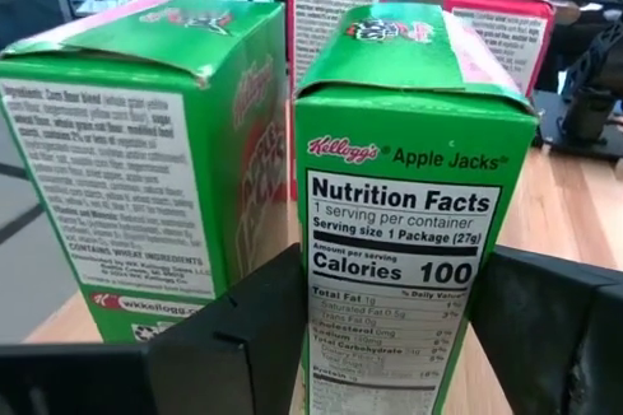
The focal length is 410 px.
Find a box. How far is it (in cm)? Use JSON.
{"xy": [142, 94], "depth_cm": 7.5}
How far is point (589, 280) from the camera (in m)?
0.063
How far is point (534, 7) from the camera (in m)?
0.158
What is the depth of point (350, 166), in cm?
8.0
